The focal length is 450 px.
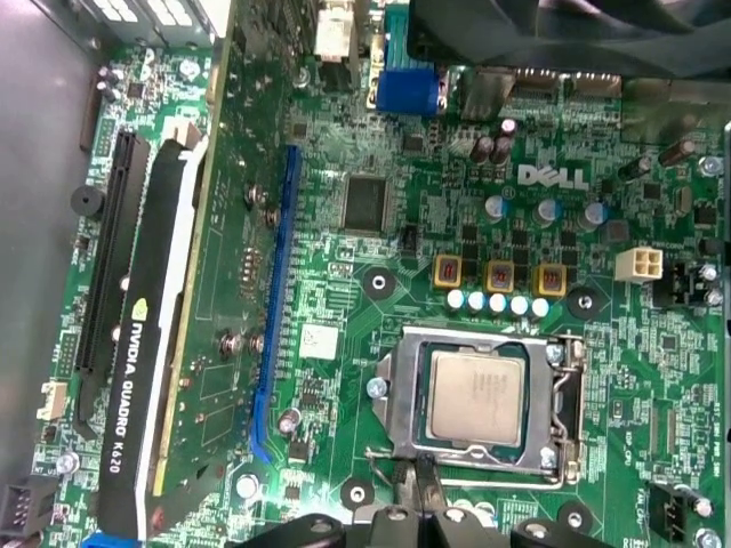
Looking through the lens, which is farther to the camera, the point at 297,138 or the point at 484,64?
the point at 297,138

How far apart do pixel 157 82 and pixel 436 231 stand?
12.6 cm

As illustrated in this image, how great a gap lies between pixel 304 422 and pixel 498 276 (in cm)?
8.6

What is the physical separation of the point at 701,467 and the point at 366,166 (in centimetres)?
16.0

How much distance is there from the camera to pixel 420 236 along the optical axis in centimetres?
16.8

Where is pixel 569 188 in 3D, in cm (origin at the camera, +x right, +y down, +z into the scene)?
(7.6, -3.4, 16.8)

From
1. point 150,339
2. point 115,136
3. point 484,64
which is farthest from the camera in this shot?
point 115,136

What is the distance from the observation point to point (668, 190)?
0.549 feet

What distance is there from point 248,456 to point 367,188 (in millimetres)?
106

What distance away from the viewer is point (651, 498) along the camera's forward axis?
154 mm

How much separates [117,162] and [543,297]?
16.3cm

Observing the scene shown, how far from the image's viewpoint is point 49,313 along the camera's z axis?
0.165 m

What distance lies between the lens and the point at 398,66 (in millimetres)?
151

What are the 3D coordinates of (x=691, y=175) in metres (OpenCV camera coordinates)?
(0.122, -0.039, 0.168)

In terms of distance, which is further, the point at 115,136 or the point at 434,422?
the point at 115,136

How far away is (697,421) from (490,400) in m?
0.074

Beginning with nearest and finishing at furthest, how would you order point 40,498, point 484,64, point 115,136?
point 484,64 < point 40,498 < point 115,136

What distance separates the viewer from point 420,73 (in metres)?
0.152

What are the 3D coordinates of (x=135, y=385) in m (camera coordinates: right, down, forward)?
(-0.049, 0.022, 0.095)

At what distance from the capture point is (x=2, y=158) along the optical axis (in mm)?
148

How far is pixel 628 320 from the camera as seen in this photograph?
0.531 ft

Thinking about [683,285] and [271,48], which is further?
[683,285]

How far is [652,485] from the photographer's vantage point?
154mm
